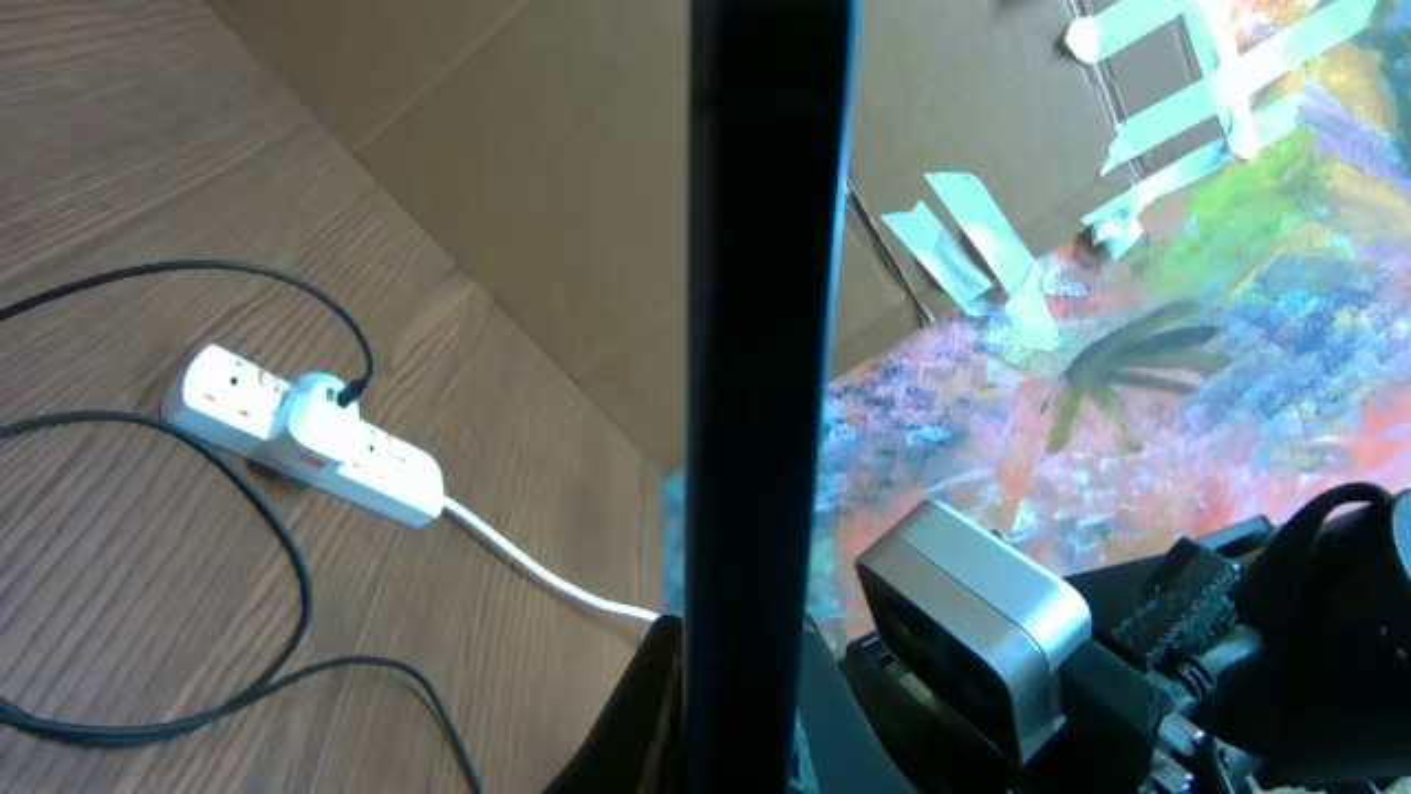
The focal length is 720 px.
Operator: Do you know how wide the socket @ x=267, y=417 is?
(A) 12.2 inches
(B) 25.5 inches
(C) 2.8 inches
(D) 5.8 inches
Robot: (C) 2.8 inches
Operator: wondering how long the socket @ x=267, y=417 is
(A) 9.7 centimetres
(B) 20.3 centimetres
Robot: (B) 20.3 centimetres
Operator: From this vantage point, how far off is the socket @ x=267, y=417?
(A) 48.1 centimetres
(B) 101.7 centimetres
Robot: (A) 48.1 centimetres
